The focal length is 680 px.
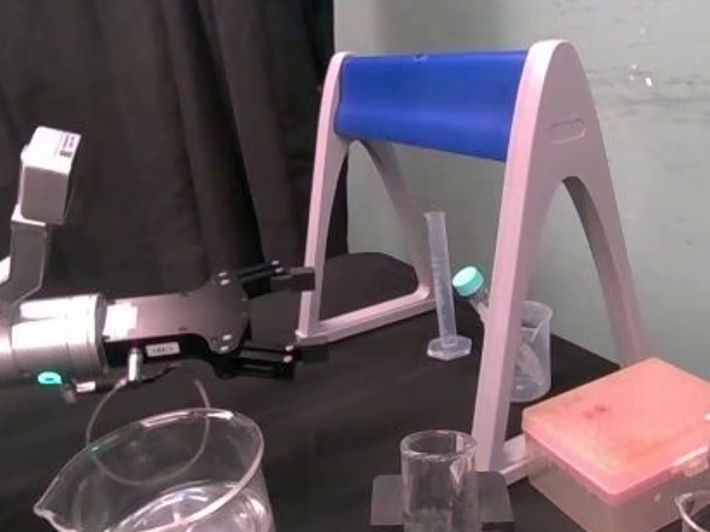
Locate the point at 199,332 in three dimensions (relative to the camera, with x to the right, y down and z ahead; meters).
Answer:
(-0.103, 0.044, 0.461)

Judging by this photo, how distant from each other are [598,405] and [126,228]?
1.06 m

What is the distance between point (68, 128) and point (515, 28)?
788mm

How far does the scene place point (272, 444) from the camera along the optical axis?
20.99 inches

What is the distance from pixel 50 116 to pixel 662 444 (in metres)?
1.16

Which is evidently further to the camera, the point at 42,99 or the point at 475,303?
the point at 42,99

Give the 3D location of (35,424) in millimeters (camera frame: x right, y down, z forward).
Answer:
(-281, 140, 619)

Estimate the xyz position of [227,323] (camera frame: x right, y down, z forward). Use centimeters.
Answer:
(-8.6, 3.9, 46.7)

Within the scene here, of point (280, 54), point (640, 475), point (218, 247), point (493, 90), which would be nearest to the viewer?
point (640, 475)

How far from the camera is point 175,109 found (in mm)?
1167

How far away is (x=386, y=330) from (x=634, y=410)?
323mm

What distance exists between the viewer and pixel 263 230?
1054 mm

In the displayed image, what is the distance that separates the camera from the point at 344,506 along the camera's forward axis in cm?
45.0

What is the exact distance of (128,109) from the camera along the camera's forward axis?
1.21m

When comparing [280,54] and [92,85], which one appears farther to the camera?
[92,85]

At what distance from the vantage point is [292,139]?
3.362ft

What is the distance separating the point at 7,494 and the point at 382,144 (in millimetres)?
425

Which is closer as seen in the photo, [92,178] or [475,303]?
[475,303]

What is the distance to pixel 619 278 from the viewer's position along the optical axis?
44.9 centimetres

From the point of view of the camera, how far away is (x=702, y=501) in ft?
1.11

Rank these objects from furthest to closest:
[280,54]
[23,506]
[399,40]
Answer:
[399,40] → [280,54] → [23,506]

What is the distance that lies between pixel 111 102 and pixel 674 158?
3.052 feet

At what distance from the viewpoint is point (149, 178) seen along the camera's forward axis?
123.3 centimetres
